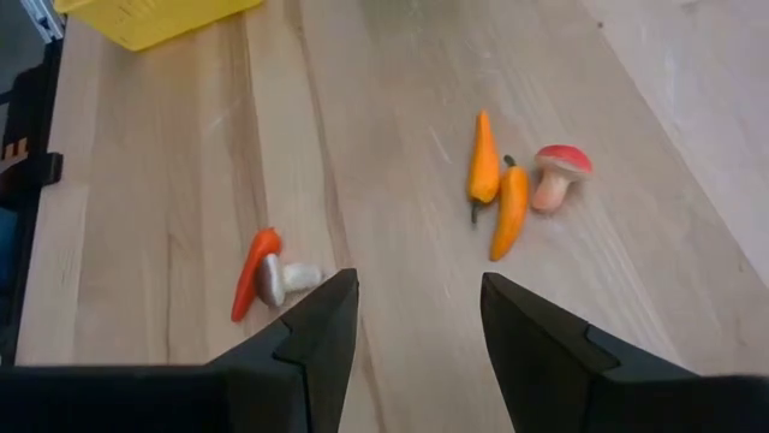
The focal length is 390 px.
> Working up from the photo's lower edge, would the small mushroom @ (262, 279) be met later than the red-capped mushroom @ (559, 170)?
No
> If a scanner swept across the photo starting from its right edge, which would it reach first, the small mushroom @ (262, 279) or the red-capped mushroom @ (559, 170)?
The red-capped mushroom
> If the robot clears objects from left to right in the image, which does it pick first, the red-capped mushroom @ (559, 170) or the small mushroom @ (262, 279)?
The small mushroom
